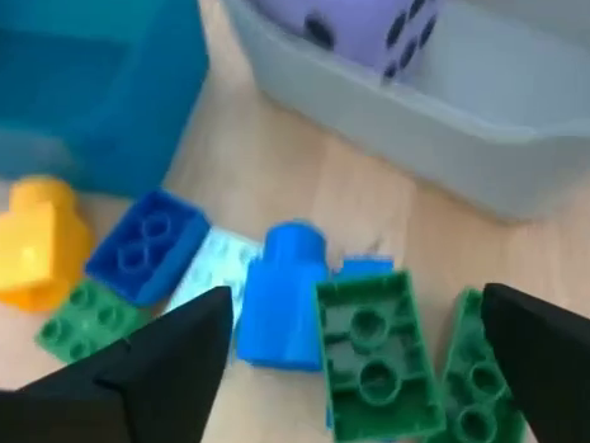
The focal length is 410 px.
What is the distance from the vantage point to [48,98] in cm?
25.5

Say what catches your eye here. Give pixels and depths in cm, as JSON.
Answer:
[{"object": "purple die", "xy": [371, 24], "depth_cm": 16.5}, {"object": "grey tray", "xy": [504, 133], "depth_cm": 14.2}, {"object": "yellow brick", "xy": [24, 253], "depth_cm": 17.5}, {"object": "green brick", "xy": [367, 356], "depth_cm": 12.4}, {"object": "flat blue brick", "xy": [142, 248], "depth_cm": 18.2}]

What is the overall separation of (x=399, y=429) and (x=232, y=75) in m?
0.210

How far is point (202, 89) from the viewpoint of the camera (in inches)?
9.70

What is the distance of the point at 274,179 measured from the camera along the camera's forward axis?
0.214 meters

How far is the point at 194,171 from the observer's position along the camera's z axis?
22.2cm

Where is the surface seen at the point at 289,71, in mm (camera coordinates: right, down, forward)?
(-2, -72, 197)

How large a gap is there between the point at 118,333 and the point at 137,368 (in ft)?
0.384

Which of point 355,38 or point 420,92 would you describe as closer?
point 355,38

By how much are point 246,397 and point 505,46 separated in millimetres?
237

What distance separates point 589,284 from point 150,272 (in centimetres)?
19.2

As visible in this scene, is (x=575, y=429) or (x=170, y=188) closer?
(x=575, y=429)

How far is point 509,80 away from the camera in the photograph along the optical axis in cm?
22.5

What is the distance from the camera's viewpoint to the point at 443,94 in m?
0.225

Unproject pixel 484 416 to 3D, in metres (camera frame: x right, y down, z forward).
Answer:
(0.066, 0.068, 0.139)

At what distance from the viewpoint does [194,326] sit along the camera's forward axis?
82mm

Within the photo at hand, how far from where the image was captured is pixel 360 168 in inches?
8.34

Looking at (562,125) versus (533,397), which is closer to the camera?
(533,397)
